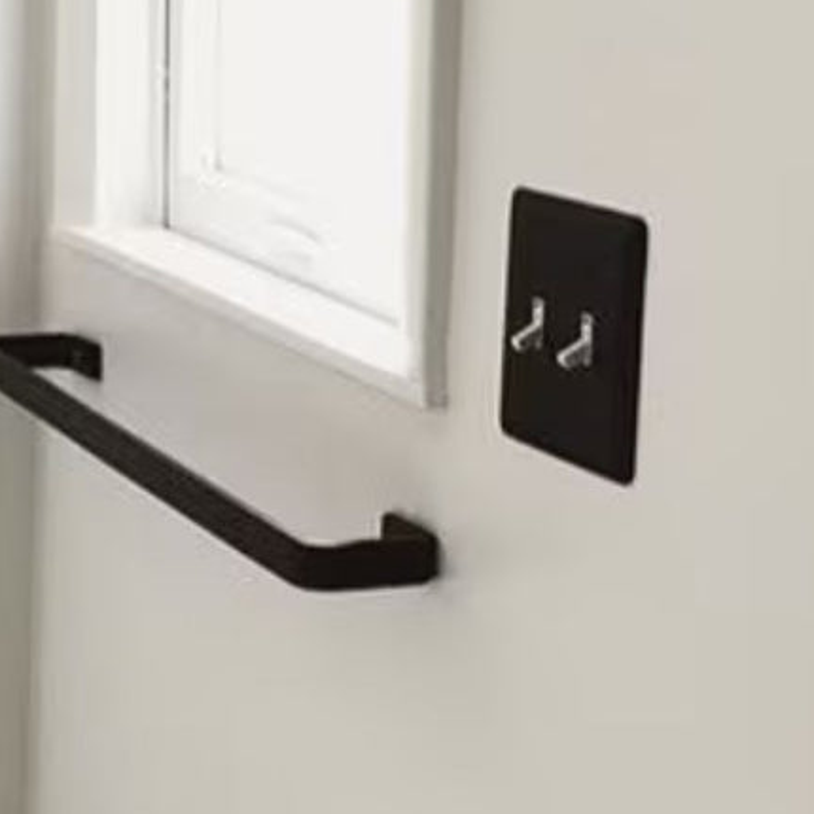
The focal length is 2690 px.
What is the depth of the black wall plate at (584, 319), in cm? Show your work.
Edge pixels: (580, 199), (565, 464)
Real size ≈ 10.6 cm
Size in pixels = √((580 − 565)² + (464 − 199)²) = 265 px
Depth = focal length × real size ÷ size in pixels = 2690 × 10.6 ÷ 265 = 107.6 cm
